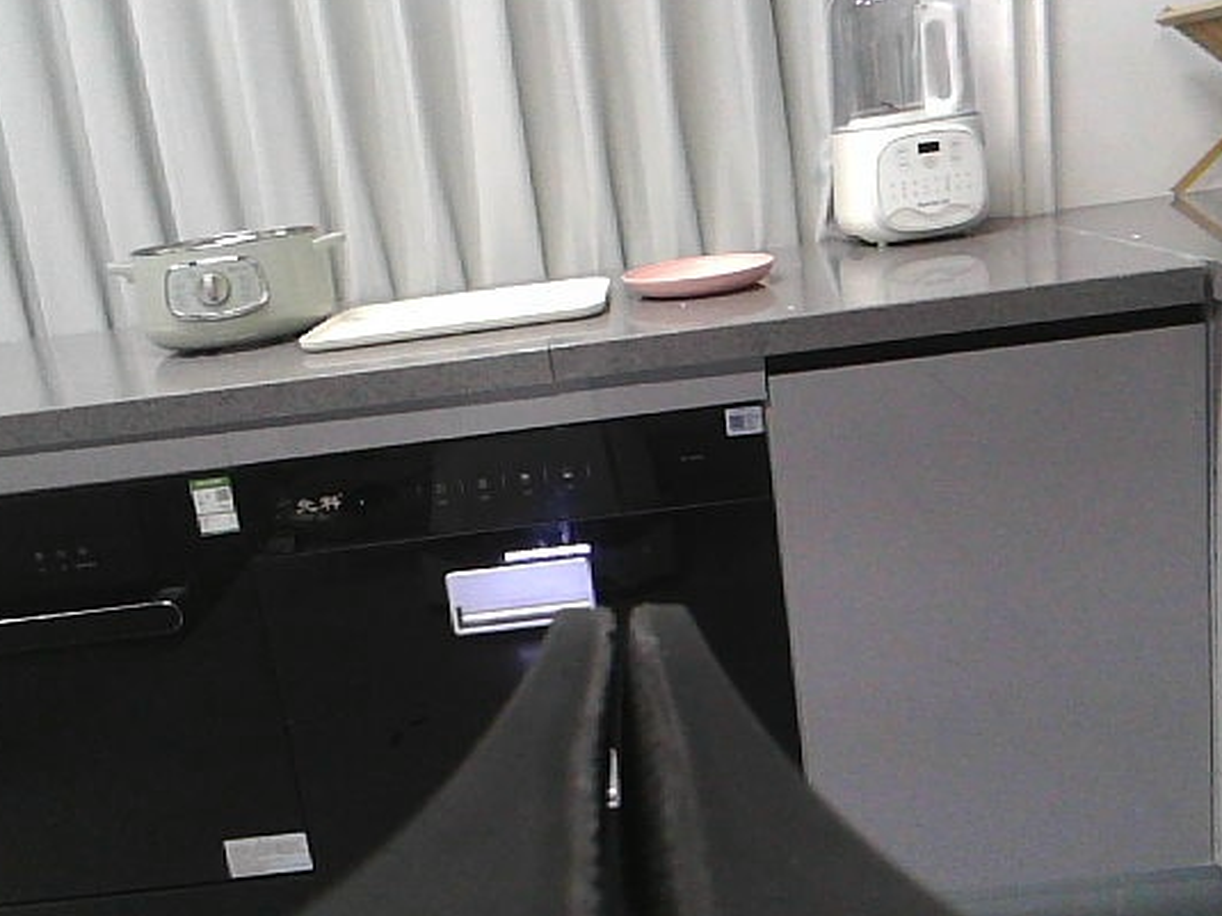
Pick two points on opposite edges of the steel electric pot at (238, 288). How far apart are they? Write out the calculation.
Actual span ≈ 24.7 cm
Opposite edges: (138, 306), (334, 271)
Span in the image = √((334 − 138)² + (306 − 271)²) = 199 px
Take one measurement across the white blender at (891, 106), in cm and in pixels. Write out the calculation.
Actual span ≈ 21.1 cm
Opposite edges: (835, 110), (972, 102)
Span in the image = √((972 − 835)² + (110 − 102)²) = 137 px
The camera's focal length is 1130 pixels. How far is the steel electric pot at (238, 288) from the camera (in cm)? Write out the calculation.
Distance = focal length × actual span ÷ span in the image = 1130 × 24.7 ÷ 199 = 140.3 cm
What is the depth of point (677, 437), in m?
1.241
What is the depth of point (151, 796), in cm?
135.3
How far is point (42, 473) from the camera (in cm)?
125.7
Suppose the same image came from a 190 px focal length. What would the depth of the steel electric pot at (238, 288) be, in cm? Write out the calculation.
Distance = focal length × actual span ÷ span in the image = 190 × 24.7 ÷ 199 = 23.6 cm
